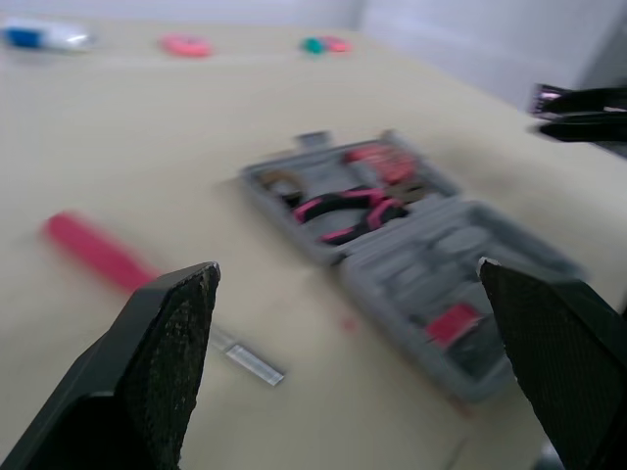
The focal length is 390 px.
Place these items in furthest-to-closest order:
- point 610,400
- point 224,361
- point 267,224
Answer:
1. point 267,224
2. point 224,361
3. point 610,400

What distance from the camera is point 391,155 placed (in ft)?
1.282

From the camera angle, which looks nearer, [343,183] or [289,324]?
[289,324]

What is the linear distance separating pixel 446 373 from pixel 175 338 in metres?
0.174

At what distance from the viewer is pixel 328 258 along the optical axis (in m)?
0.258

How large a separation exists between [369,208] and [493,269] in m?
0.220

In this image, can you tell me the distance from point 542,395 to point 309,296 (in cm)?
17.1

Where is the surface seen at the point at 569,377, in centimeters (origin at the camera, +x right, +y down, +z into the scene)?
(4.5, 2.5, 6.8)

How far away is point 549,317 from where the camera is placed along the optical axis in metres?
0.073

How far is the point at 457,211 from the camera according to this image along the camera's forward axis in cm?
34.0

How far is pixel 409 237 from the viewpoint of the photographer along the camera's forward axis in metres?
0.296

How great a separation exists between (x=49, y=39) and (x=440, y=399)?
565 millimetres

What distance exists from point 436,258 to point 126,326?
0.250 meters

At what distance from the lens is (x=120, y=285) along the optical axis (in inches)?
8.31

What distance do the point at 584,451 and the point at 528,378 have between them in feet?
0.063

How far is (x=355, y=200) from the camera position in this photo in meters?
0.316

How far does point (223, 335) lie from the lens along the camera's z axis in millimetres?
207

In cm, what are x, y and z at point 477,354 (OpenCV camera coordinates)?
(9.1, 6.8, 21.9)

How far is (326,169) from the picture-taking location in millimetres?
352

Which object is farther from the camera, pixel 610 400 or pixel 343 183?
pixel 343 183

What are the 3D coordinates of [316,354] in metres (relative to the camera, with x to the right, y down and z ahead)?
(0.000, 0.064, 0.210)

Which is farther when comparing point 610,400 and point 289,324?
point 289,324

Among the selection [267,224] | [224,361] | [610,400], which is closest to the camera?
[610,400]
